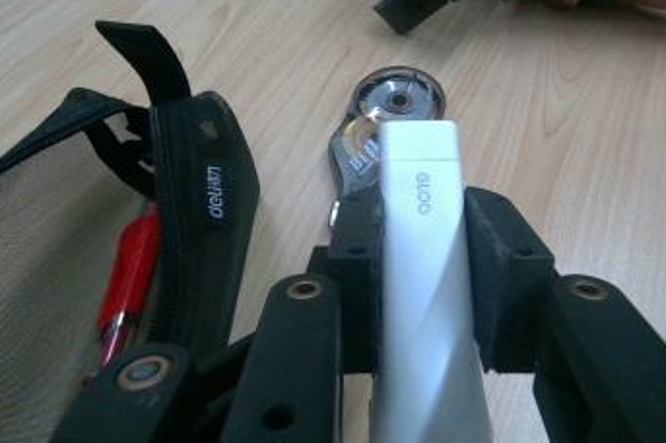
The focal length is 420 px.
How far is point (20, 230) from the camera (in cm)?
19.5
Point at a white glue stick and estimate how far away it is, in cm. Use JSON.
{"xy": [430, 408], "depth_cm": 8.4}
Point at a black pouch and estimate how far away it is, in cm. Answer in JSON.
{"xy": [57, 199], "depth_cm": 20.3}
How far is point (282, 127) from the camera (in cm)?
22.7
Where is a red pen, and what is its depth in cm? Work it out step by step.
Location: (134, 263)
Opposite edges: (110, 281), (145, 291)
Apparent size = √((145 − 110)² + (291 − 281)²) = 36 px
Real size ≈ 1.5 cm
Depth = focal length × real size / apparent size = 420 × 1.5 / 36 = 17.5 cm
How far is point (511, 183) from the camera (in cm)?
21.1
